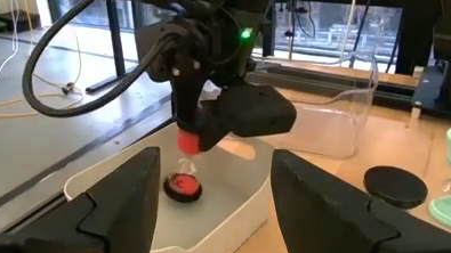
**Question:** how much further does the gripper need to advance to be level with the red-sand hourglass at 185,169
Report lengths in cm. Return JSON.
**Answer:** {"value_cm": 30.6}

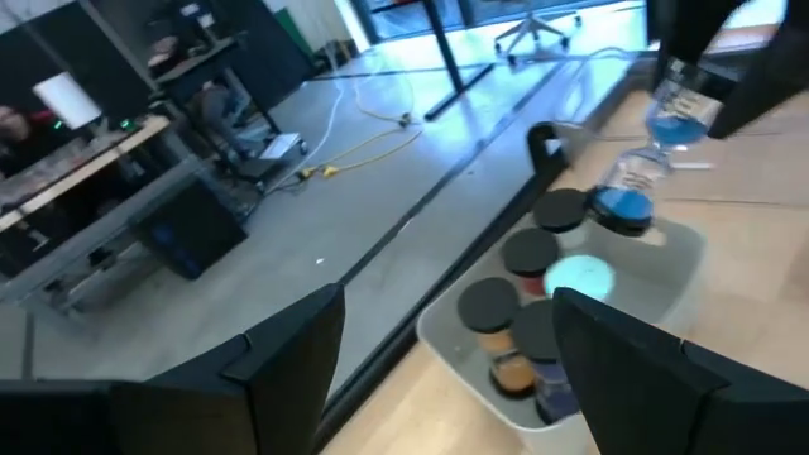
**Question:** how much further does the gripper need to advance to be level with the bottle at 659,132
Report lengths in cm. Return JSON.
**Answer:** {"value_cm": 13.8}

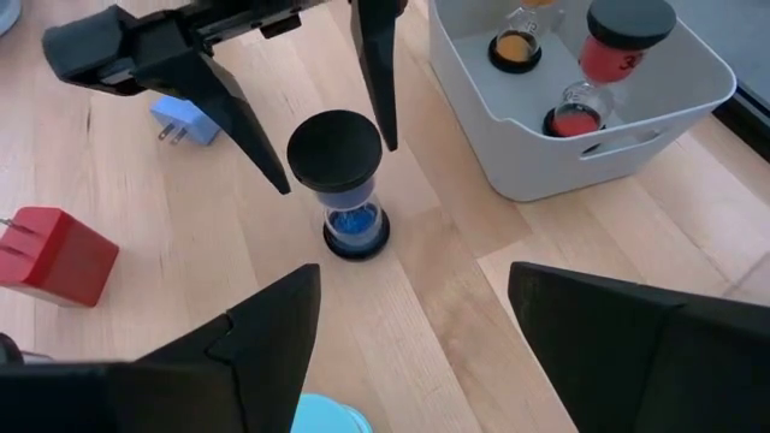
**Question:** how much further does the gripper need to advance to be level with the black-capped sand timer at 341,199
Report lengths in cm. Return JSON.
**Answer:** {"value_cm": 8.7}

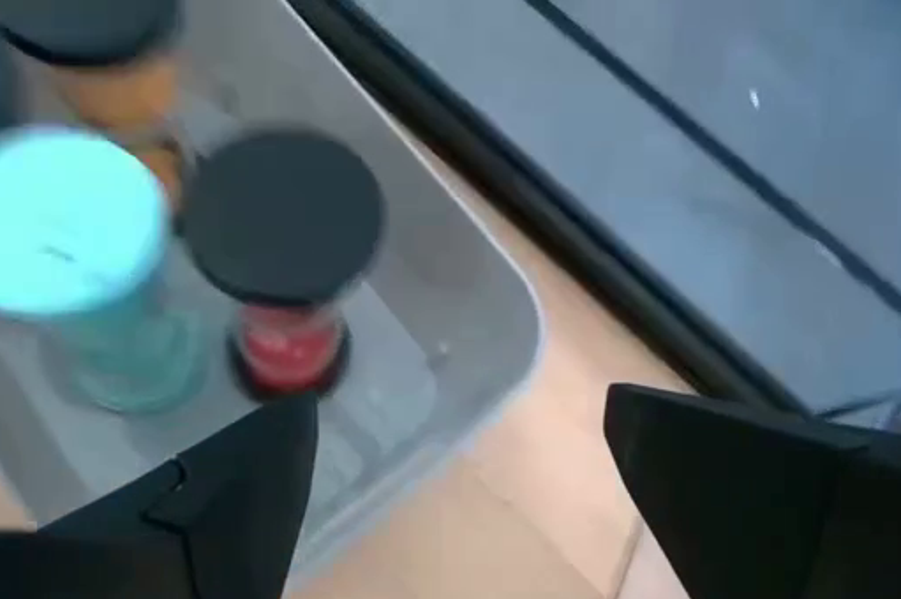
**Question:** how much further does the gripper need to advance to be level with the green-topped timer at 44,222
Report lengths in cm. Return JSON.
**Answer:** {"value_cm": 2.4}

